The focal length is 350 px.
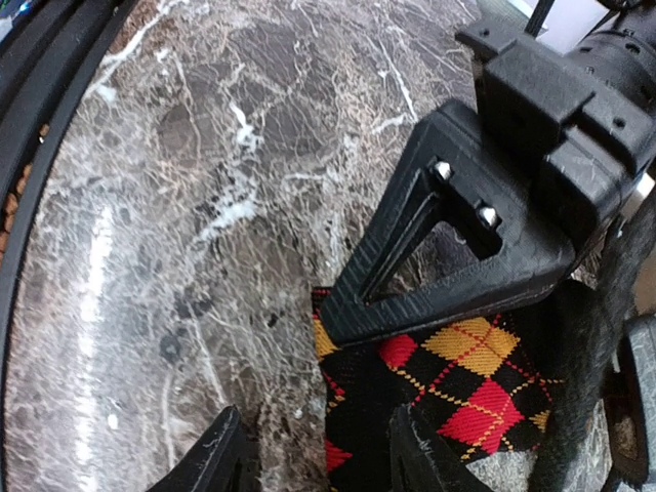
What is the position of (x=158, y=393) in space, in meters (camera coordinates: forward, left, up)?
(0.101, 0.053, -0.048)

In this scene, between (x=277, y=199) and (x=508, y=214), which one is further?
(x=277, y=199)

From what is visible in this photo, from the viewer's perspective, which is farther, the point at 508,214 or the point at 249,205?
the point at 249,205

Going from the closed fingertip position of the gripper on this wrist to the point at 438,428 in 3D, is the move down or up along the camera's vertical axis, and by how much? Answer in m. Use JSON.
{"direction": "down", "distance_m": 0.020}

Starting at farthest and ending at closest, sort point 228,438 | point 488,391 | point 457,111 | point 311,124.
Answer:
point 311,124 > point 488,391 > point 457,111 > point 228,438

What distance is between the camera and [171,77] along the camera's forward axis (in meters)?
0.156

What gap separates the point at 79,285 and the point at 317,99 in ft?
0.489

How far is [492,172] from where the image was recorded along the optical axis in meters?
0.092

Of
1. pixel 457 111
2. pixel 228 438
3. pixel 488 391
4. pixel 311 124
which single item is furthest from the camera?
pixel 311 124

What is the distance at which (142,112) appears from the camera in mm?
142

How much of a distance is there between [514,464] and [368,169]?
16.8 centimetres

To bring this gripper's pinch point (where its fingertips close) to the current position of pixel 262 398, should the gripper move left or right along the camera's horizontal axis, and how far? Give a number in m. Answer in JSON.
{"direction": "left", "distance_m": 0.019}

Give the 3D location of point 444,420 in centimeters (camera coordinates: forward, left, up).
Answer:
(12.3, -5.0, -7.0)

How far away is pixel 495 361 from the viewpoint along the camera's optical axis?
0.143m

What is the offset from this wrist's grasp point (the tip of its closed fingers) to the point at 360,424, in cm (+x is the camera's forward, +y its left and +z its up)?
(1.9, -1.4, -1.1)

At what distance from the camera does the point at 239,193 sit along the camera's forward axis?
0.465 ft

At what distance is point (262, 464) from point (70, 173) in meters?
0.134

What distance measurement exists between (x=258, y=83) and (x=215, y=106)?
0.101ft

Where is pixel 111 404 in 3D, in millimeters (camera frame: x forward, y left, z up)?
(93, 68, -51)

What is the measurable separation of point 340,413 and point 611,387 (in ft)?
0.330

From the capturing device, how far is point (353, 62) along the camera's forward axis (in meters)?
0.212

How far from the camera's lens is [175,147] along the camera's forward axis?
0.461 ft

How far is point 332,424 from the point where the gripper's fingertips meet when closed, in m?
0.024

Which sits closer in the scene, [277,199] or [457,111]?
[457,111]

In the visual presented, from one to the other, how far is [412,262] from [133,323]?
119 millimetres

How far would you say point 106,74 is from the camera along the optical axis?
143 mm

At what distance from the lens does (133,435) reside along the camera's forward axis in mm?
92
